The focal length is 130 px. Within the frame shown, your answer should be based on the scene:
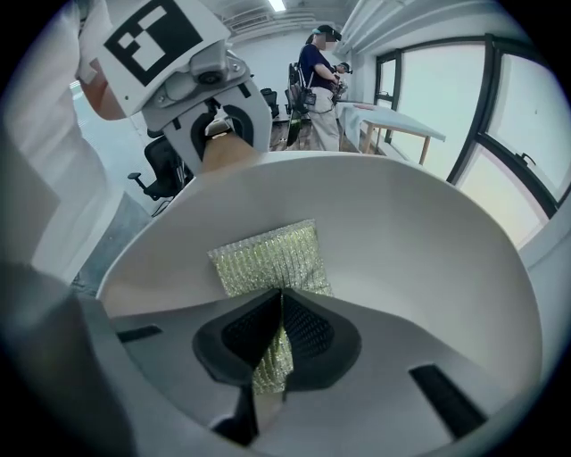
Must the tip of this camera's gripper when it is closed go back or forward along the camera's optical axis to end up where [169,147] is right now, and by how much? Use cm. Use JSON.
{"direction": "forward", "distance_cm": 74.0}

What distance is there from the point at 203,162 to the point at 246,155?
1.66 inches

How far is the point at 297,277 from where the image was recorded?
12.0cm

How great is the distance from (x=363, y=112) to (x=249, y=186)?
53.40 inches

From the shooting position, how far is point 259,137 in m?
0.122

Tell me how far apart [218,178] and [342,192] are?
103mm

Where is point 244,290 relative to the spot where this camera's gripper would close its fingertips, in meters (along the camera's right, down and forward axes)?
(-0.031, 0.009, 0.009)

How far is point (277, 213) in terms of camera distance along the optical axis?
0.118 meters

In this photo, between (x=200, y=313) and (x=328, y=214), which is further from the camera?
(x=328, y=214)

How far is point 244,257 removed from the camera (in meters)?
0.120

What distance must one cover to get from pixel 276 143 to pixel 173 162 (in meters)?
2.066

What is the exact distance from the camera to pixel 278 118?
3335mm

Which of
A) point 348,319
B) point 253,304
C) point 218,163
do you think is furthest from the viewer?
point 218,163

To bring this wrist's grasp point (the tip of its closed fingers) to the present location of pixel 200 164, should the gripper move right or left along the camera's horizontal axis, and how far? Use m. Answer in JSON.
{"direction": "left", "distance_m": 0.078}

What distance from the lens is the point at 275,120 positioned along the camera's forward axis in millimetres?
3390

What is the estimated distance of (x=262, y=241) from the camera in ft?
0.400

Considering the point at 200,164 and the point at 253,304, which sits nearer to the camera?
the point at 253,304

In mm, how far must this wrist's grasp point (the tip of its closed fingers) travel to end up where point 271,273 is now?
17

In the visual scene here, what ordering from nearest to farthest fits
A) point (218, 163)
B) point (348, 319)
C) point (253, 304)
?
point (348, 319)
point (253, 304)
point (218, 163)

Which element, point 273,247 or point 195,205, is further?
point 273,247

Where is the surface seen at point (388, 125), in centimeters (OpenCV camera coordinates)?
(76.6, -72.8, 70.4)

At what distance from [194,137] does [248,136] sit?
53mm

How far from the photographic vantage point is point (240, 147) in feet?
0.364

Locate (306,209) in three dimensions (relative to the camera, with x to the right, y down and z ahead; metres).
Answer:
(0.020, -0.014, 0.119)

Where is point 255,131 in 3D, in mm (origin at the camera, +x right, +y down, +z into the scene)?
(-29, -93, 118)

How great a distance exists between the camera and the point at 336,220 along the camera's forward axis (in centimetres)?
11.8

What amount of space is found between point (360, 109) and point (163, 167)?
188.7cm
